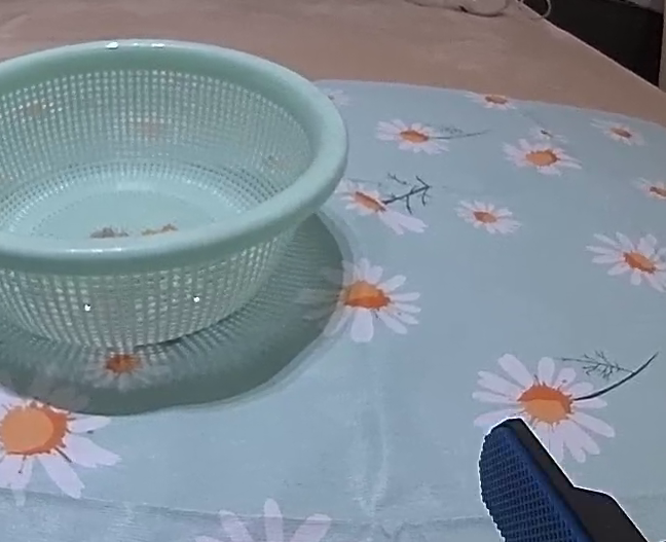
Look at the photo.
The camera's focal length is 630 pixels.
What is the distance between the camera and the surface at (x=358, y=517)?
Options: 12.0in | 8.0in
8.0in
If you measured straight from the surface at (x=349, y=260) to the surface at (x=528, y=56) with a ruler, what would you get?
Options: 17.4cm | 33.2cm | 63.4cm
63.4cm
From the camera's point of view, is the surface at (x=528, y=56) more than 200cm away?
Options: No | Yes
No
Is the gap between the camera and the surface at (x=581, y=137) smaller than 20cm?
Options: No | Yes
No
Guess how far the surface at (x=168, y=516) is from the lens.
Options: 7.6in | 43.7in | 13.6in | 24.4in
7.6in
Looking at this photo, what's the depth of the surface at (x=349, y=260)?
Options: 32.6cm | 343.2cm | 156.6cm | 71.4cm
32.6cm
